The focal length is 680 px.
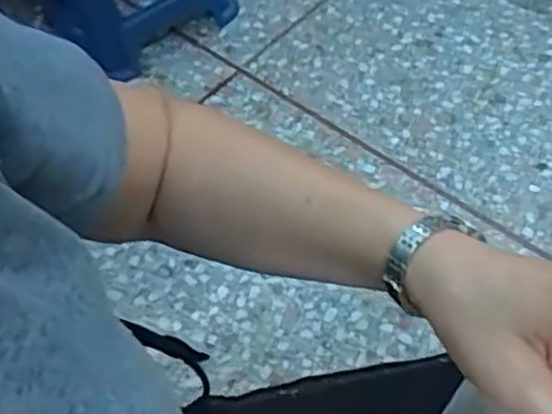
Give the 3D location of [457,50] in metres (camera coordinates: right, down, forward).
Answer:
(0.413, -0.356, 1.470)

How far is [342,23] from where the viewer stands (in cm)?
156.6

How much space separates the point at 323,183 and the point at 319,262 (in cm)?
4.2

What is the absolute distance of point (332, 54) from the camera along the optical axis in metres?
1.518

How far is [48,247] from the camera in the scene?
0.271 m

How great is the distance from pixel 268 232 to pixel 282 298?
86.1 centimetres

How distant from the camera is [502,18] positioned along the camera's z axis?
1.483 metres

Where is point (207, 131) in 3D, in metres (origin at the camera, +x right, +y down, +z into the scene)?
(-0.037, -0.044, 0.398)

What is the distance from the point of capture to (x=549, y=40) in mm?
1422

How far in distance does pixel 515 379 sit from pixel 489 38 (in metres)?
1.340

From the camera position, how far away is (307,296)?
1.207 m

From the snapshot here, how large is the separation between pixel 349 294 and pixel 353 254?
2.831ft

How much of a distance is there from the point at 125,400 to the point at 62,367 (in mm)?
28

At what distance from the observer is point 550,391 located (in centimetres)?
26.5

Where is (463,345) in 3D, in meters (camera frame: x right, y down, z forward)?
(0.078, 0.057, 0.281)

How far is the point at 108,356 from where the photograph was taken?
0.274m

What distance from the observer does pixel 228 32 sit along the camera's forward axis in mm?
1606
